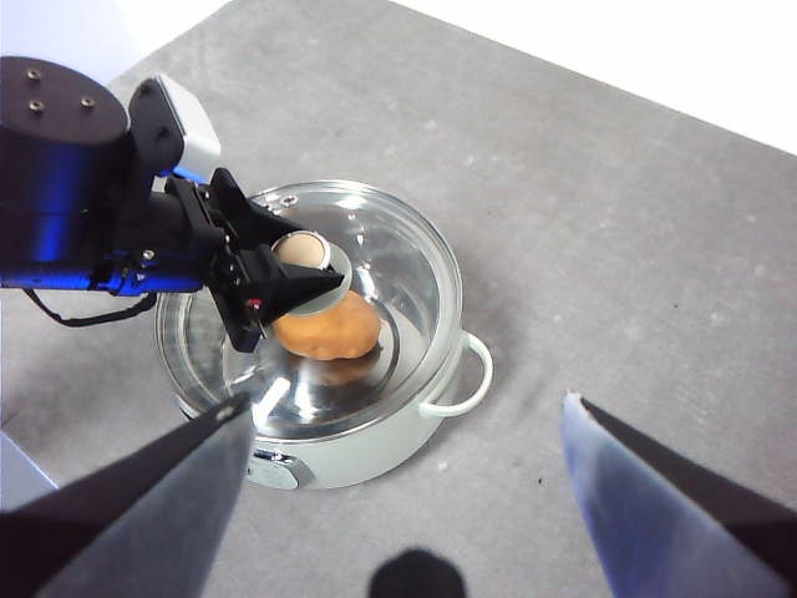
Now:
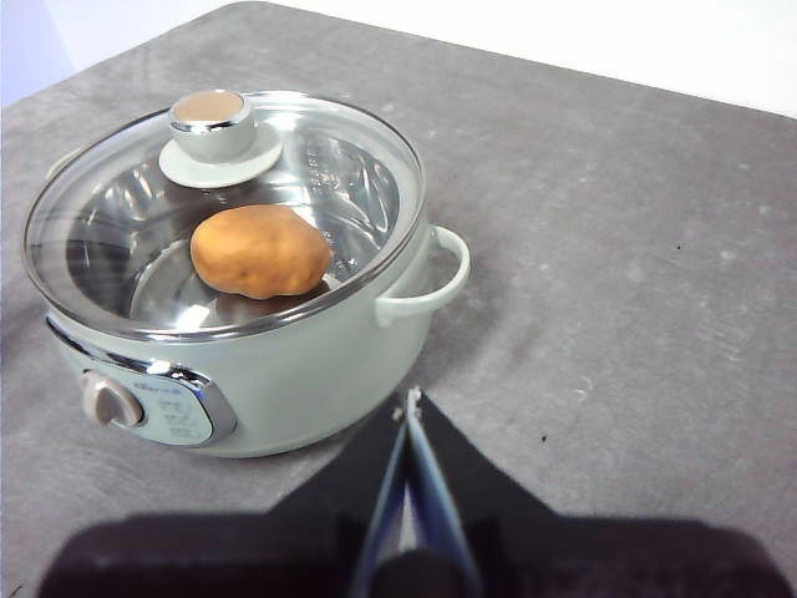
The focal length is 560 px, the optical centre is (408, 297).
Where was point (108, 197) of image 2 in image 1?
hidden
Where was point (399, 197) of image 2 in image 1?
[439, 302]
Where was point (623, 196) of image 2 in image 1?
[636, 246]
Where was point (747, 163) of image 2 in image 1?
[756, 215]
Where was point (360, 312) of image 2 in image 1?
[407, 414]
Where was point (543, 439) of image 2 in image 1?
[539, 481]
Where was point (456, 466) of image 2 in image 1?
on the gripper
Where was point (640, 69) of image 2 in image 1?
[675, 94]
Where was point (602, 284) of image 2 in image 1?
[604, 340]
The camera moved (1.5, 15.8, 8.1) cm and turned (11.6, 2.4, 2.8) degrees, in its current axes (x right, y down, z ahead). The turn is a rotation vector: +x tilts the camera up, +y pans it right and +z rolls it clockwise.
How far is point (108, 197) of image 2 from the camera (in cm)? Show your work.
Match in image 1: hidden, so can't triangulate
Depth ≈ 39.3 cm
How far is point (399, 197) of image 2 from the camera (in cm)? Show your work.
Match in image 1: (439, 302)
Lens distortion: small
Without the rotation = (439, 302) rotated by (-11.6, -2.4, -2.8) degrees = (419, 416)
Parallax in y = 416 − 197 = 219 px
Pixels from centre = 416 − 297 = 119 px
Depth = (focal length × move down − pixels from centre × move ahead) / parallax = (560 × 15.8 − 119 × 8.1) / 219 = (8848 − 963.9) / 219 = 7884.1 / 219 = 36.0 cm
